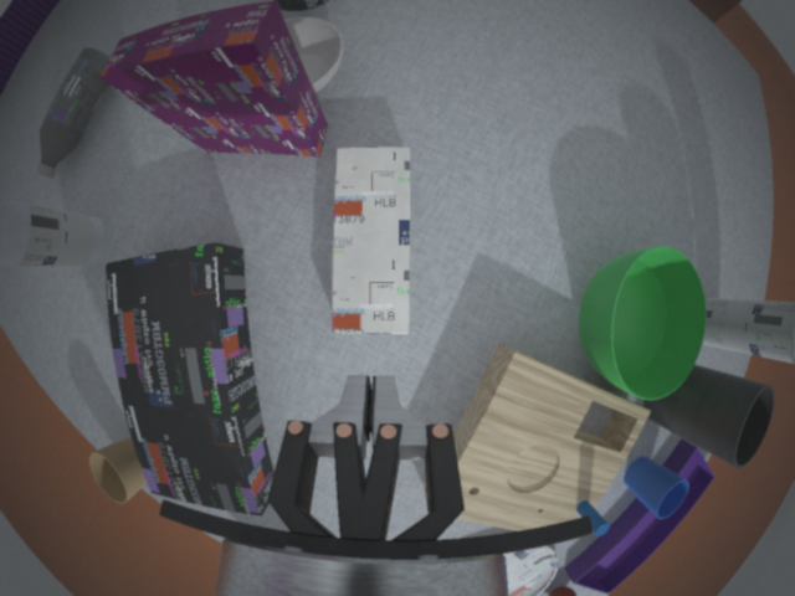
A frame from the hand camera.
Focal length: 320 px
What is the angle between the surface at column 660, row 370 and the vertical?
6 degrees
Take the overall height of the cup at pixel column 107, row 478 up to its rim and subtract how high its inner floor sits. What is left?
5cm
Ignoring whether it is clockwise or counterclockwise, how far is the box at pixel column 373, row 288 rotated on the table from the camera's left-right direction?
90 degrees
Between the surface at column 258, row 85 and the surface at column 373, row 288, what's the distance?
14cm
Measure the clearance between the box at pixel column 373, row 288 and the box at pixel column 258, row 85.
2cm
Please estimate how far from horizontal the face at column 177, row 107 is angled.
90 degrees
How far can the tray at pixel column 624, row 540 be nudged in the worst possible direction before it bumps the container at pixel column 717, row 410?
5cm
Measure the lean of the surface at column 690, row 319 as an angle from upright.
3 degrees
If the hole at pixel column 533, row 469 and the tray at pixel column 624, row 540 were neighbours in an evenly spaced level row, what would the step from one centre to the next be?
25cm
